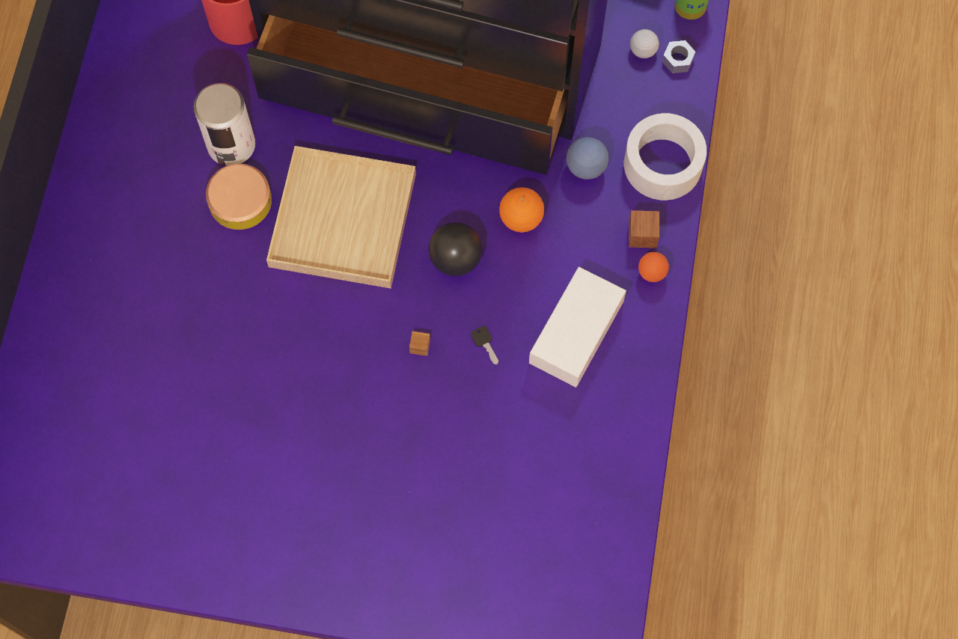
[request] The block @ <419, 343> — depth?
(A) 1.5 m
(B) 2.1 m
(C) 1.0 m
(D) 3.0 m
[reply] B
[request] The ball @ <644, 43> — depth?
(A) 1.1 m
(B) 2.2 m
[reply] B
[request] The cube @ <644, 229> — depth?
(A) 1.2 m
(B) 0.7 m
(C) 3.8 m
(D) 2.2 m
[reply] D
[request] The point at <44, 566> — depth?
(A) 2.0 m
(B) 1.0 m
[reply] A
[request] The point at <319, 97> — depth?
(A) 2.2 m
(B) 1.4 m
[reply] A
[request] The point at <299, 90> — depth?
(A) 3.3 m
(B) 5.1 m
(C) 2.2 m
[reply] C
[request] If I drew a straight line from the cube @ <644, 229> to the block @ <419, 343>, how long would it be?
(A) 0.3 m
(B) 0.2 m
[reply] A
